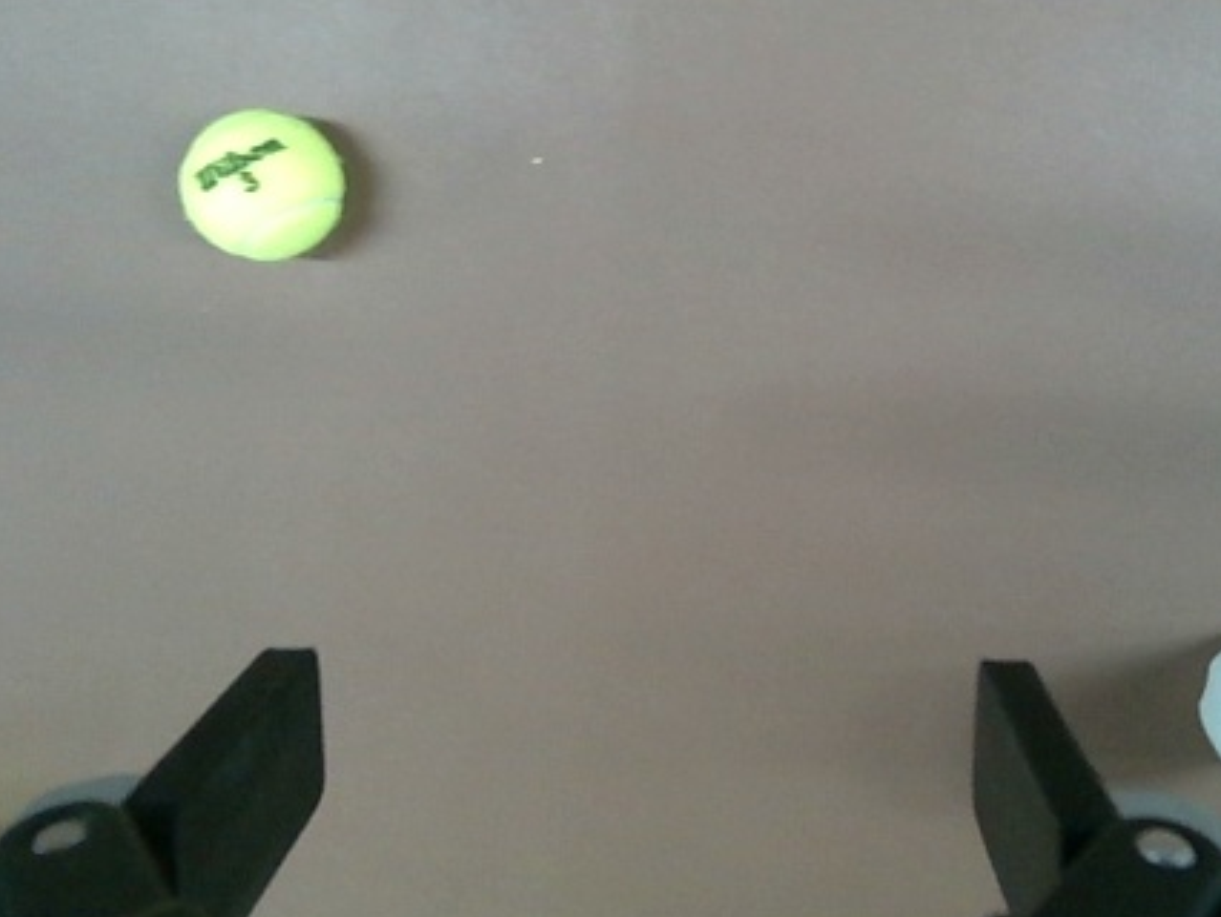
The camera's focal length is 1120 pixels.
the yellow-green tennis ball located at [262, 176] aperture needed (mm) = 69
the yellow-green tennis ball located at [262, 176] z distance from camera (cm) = 48.1
